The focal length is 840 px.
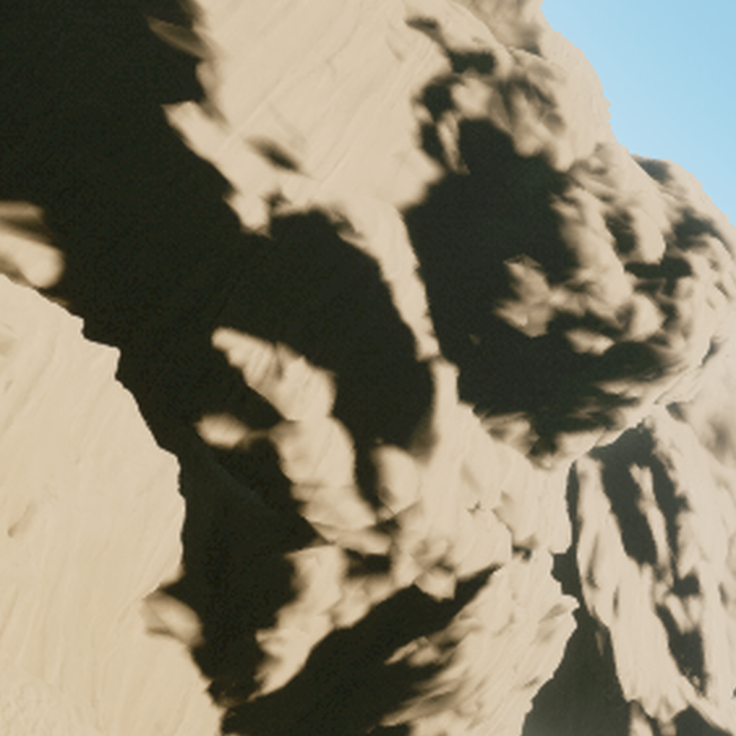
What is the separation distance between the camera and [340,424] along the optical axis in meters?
35.5

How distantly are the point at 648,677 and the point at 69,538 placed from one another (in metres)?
39.6

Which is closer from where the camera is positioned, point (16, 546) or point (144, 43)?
point (16, 546)

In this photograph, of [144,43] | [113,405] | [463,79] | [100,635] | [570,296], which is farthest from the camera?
[463,79]

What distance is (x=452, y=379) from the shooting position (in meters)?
36.4

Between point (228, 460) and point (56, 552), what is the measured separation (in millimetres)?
11153

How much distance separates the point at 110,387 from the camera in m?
29.0

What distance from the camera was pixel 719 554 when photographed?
58267mm

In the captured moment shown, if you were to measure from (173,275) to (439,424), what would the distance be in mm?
12090

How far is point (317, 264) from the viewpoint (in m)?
35.4

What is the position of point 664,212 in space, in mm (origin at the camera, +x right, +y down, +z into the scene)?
(15985, -8426, 42388)

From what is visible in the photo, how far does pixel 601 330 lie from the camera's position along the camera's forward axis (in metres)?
37.9

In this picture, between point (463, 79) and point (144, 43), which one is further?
point (463, 79)

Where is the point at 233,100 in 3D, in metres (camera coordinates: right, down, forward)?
(-4.73, -10.20, 33.00)

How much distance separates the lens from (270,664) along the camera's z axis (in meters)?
32.7

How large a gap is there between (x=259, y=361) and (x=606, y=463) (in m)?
34.5

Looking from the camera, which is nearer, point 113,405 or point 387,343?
point 113,405

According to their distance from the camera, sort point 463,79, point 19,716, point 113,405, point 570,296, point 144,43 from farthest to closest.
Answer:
1. point 463,79
2. point 570,296
3. point 144,43
4. point 113,405
5. point 19,716

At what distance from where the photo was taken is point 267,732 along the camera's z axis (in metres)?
34.3

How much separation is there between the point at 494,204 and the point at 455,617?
19.8m

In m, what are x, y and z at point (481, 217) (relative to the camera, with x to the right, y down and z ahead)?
(5.69, -7.36, 40.06)

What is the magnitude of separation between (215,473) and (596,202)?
21.7m

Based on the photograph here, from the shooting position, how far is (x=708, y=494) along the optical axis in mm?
60756
